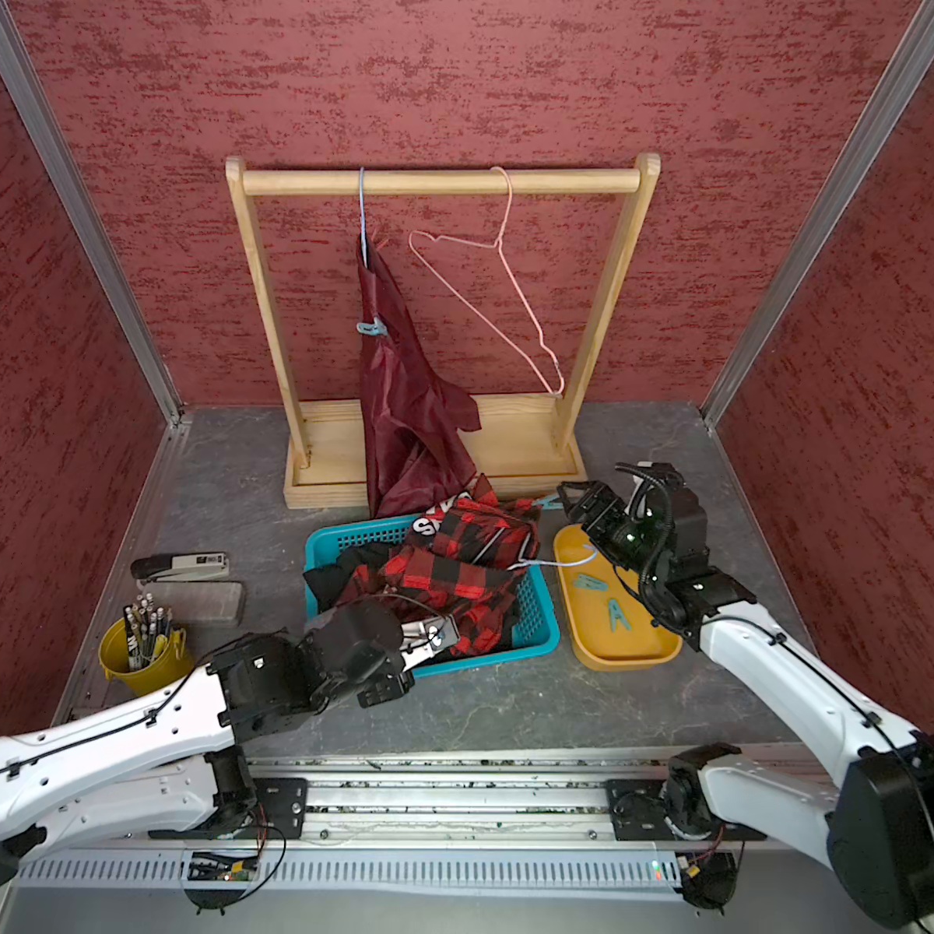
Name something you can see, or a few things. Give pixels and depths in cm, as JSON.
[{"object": "maroon satin shirt", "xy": [415, 458], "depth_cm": 95.7}]
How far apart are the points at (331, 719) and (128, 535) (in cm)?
55.2
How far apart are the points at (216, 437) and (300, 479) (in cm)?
22.2
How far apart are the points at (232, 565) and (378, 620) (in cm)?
52.5
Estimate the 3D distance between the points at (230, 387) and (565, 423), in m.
0.709
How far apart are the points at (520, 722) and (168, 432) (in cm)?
94.1
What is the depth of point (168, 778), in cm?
59.8
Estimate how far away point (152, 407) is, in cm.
121.0
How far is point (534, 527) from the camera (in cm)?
80.5
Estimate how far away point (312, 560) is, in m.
0.886
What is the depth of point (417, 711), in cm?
84.0
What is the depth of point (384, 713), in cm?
83.1
